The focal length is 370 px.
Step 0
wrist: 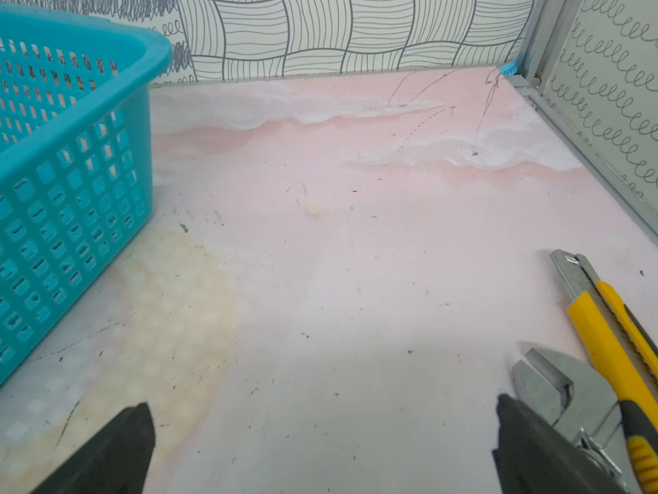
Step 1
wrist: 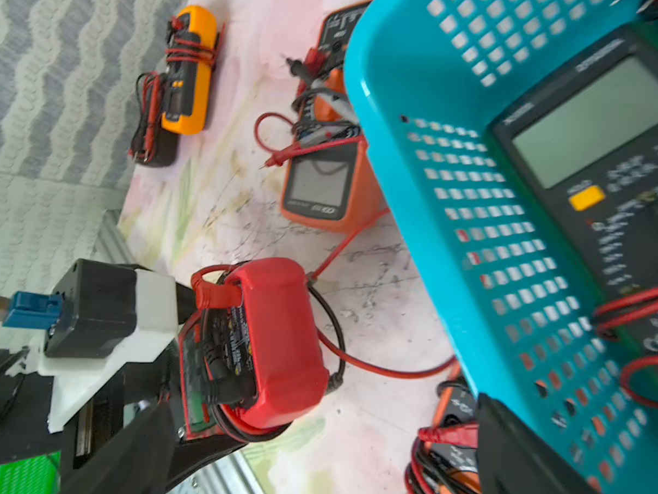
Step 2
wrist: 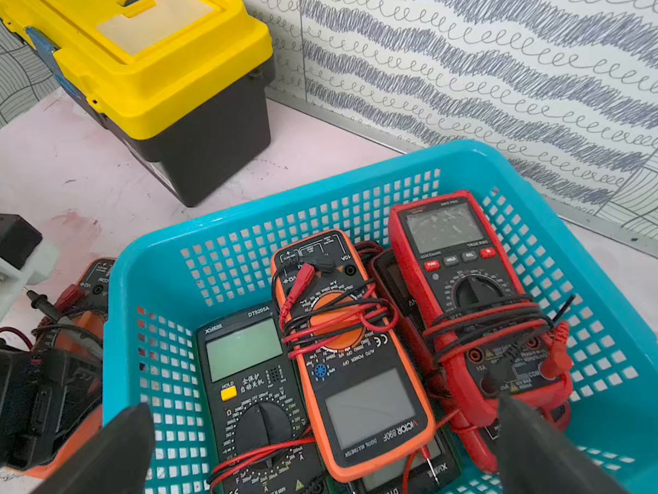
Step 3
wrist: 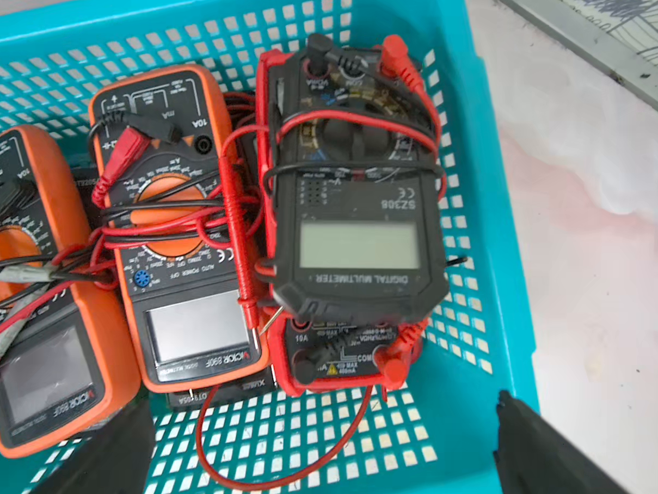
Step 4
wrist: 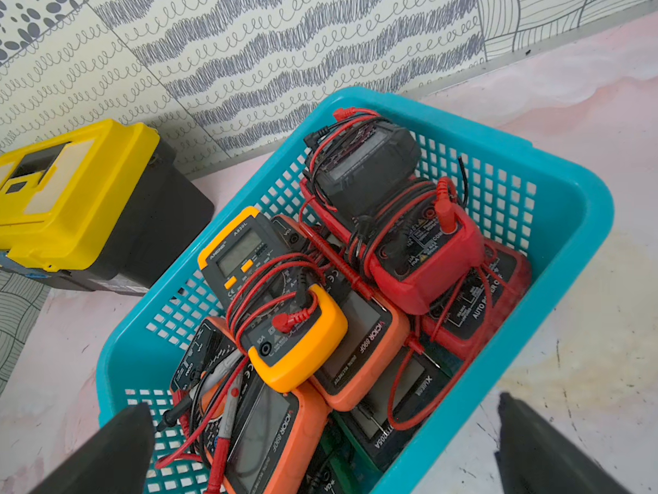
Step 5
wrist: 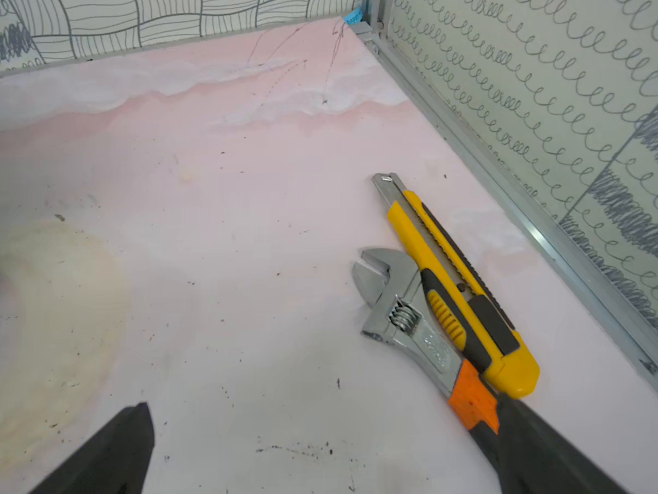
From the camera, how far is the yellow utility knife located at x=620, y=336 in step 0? 19.3 cm
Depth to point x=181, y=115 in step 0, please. 33.1 cm
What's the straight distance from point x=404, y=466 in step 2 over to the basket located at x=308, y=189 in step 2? 21.7 cm
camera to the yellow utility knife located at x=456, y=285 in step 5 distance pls 23.1 cm
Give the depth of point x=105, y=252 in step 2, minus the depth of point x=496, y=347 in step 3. 22.0 cm
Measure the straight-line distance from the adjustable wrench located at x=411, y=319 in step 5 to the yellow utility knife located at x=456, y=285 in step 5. 3.6 cm
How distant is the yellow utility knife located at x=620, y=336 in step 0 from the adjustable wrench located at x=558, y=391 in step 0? 4.5 cm
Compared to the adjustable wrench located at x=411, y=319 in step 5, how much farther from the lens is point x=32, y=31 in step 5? 12.2 cm
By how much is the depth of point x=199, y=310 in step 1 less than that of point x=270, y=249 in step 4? 9.4 cm
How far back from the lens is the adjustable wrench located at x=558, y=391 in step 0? 18.2 cm
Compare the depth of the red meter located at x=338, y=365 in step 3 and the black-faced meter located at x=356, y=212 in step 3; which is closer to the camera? The black-faced meter
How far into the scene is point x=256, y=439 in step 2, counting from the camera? 29.2 cm
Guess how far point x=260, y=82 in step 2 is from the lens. 38.6 cm
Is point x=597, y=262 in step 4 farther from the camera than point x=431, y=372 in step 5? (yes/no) Yes
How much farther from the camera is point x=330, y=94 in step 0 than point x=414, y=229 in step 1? 19.4 cm
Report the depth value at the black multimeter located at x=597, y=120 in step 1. 18.5 cm
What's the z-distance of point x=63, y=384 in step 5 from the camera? 20.0 cm
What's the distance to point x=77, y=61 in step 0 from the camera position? 20.7 cm
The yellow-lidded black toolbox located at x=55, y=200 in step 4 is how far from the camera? 37.5 cm
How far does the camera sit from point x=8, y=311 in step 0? 15.9 cm
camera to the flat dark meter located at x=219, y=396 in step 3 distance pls 25.9 cm
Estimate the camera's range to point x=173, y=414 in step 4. 30.0 cm
